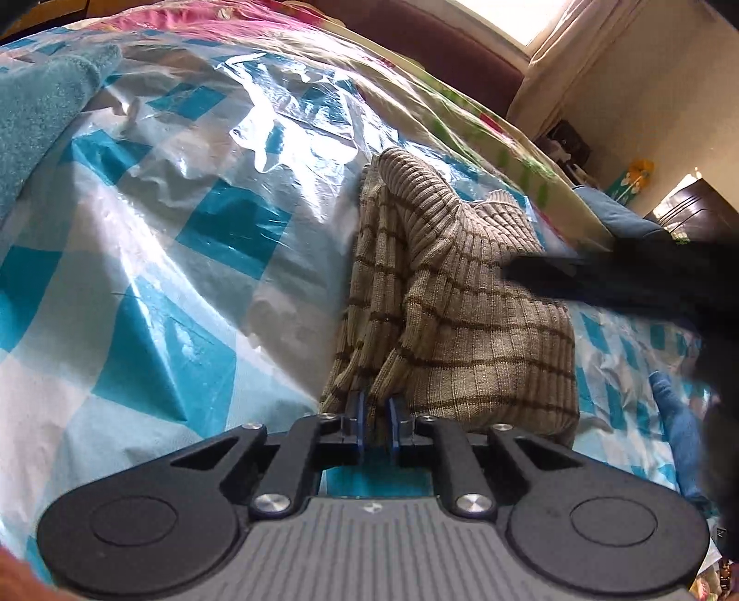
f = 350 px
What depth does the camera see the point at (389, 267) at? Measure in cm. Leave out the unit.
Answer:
17.7
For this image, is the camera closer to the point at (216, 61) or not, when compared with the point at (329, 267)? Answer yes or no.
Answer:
No
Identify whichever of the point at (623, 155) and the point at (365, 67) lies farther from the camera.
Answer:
point at (623, 155)
